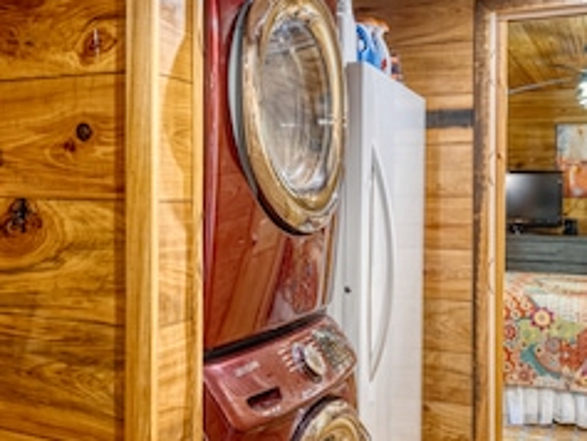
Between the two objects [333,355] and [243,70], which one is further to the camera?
[333,355]

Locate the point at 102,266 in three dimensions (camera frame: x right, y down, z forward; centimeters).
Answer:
(-33, 8, 119)

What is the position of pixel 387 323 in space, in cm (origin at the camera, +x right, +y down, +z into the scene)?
(34, 37, 245)

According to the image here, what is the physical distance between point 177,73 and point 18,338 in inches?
22.1

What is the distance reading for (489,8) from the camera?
3.02 metres

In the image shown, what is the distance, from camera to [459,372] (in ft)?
10.0

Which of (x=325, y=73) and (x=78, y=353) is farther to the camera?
(x=325, y=73)

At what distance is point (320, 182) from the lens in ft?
5.55

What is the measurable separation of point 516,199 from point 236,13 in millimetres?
6264

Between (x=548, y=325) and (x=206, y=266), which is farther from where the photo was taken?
(x=548, y=325)

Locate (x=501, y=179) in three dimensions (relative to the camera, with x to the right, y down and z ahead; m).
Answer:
(0.92, -0.18, 3.02)

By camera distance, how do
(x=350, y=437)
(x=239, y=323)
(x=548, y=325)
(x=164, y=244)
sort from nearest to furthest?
(x=164, y=244) < (x=239, y=323) < (x=350, y=437) < (x=548, y=325)

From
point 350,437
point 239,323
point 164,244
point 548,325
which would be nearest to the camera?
point 164,244

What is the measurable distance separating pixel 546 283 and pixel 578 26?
184 centimetres

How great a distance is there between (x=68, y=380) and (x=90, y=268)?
8.0 inches

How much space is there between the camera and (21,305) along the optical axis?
1266mm

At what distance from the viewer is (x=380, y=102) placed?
2.33 m

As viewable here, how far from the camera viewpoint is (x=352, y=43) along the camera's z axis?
2.22 meters

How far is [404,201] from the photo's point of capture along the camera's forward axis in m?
2.69

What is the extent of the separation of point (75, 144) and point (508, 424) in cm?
375

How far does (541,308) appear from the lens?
417 centimetres

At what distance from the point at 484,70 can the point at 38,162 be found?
2276 millimetres

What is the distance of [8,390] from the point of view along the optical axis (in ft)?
4.20
